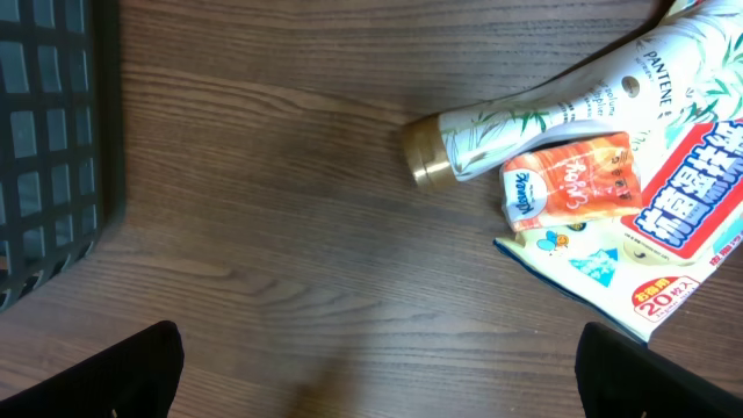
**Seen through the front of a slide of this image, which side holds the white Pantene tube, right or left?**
Right

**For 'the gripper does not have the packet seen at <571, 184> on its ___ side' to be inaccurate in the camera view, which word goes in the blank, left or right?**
Right

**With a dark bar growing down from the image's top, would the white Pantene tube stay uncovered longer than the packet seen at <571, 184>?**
No

